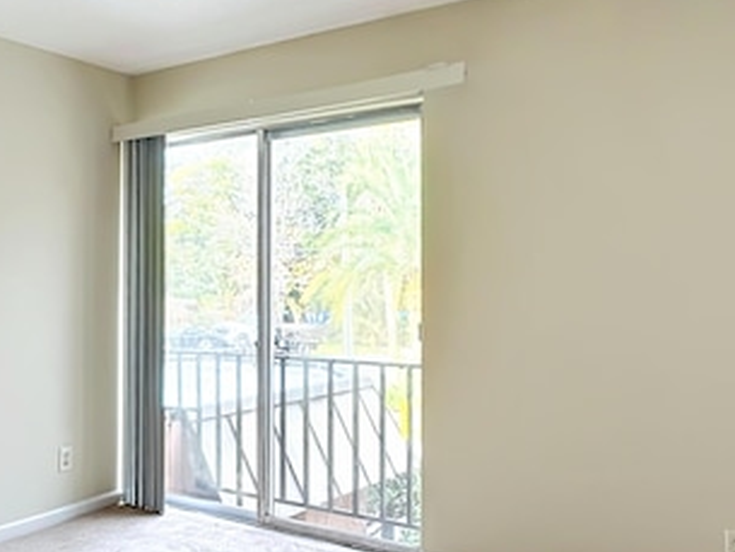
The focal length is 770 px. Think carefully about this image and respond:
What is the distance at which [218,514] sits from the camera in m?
3.99

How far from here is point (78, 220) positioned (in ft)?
13.1

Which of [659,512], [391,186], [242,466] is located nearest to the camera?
[659,512]

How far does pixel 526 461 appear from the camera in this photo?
9.84ft

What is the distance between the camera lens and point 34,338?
376 cm

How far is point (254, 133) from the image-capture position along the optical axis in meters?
3.88

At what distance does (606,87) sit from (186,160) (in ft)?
7.50

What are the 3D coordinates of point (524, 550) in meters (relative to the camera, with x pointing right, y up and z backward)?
(0.60, -1.06, -3.00)

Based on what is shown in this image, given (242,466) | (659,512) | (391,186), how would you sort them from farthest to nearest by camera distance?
(242,466), (391,186), (659,512)

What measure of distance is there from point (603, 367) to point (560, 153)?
0.81m

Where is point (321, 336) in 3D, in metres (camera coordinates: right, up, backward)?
(-0.23, -0.29, -3.78)

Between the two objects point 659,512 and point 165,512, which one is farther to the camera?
point 165,512

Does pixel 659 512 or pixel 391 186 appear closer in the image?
pixel 659 512

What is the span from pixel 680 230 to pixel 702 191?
5.8 inches

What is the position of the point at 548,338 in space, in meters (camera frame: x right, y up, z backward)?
(0.68, -0.24, -2.95)

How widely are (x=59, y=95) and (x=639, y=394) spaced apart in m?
3.07

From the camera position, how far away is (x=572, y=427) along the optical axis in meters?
2.90

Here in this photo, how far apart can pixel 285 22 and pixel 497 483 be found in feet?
7.13

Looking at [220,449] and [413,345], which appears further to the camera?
[220,449]

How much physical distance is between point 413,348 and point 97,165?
77.5 inches

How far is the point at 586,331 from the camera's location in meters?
2.87

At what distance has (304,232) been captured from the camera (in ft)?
12.4

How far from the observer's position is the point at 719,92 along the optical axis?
103 inches
